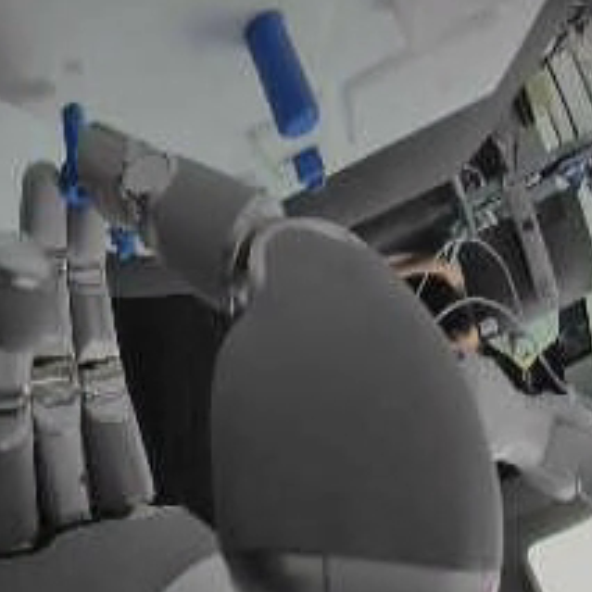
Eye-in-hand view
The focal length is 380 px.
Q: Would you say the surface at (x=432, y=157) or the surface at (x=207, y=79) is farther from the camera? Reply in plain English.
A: I think the surface at (x=432, y=157).
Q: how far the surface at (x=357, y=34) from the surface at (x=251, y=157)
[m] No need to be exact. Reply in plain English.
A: approx 0.11m
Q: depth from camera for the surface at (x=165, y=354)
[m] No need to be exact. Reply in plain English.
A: Close to 1.20m.
